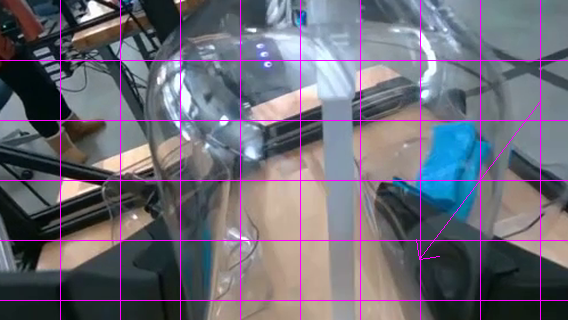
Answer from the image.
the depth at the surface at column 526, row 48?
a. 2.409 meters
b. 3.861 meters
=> a
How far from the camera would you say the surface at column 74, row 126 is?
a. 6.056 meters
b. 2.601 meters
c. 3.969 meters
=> b
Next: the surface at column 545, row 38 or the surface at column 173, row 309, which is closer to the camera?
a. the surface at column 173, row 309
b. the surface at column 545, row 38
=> a
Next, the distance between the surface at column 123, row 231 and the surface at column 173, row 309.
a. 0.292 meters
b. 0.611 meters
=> b
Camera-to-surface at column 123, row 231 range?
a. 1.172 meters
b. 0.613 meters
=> b
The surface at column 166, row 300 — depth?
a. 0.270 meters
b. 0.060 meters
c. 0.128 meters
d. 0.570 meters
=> b
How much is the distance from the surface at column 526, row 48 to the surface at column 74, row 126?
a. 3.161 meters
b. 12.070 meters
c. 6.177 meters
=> a
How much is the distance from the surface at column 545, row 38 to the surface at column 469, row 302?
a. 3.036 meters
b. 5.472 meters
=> a
